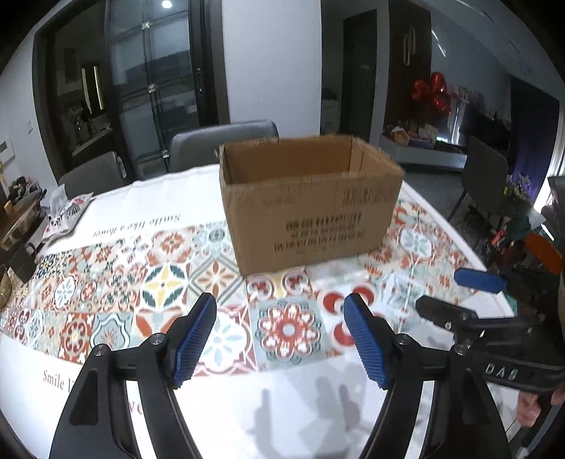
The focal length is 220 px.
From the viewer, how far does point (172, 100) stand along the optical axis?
42.79 inches

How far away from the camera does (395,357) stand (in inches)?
2.60

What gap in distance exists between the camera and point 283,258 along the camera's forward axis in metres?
0.30

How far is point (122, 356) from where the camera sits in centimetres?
5.9

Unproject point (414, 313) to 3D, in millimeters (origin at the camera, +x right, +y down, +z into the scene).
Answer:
(195, 106, 258)

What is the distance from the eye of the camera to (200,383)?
202 mm

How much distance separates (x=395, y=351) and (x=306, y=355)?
0.19 metres

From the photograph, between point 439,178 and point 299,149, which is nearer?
point 299,149

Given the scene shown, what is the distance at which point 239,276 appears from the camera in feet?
1.05

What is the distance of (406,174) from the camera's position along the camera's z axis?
2205 millimetres

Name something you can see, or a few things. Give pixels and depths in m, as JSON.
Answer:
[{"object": "patterned tablecloth", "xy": [162, 279], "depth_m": 0.316}]

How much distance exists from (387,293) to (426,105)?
8.999ft

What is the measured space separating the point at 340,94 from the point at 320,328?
3709 millimetres

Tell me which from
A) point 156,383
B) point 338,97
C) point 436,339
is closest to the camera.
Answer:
point 156,383

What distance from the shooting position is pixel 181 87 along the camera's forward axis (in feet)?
3.41

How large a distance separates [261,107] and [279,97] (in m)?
0.12

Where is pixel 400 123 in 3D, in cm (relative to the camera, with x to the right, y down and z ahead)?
(143.7, -138.9, 201.4)

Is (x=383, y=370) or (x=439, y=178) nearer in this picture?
(x=383, y=370)
